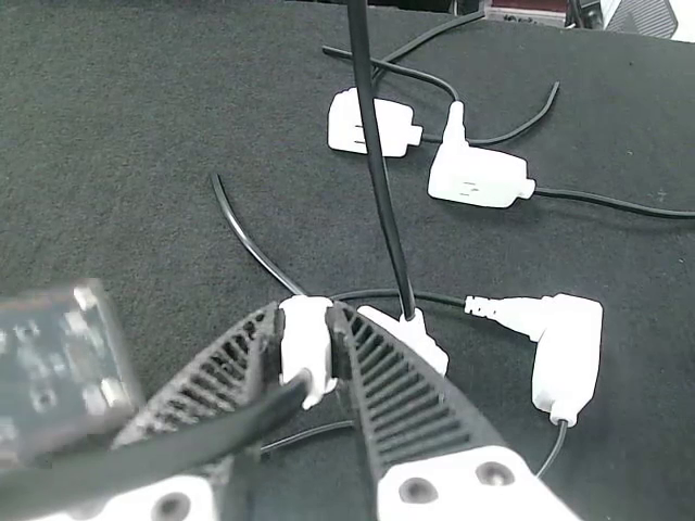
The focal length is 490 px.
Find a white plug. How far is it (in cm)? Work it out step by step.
Location: (305, 354)
Opposite edges: (280, 352), (331, 352)
Apparent size = 331 - 280 = 51 px
True size ≈ 1.2 cm
Depth = focal length · true size / apparent size = 490 · 1.2 / 51 = 11.5 cm
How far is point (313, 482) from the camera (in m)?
0.20
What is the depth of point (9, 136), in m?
0.29
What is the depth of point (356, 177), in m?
0.28
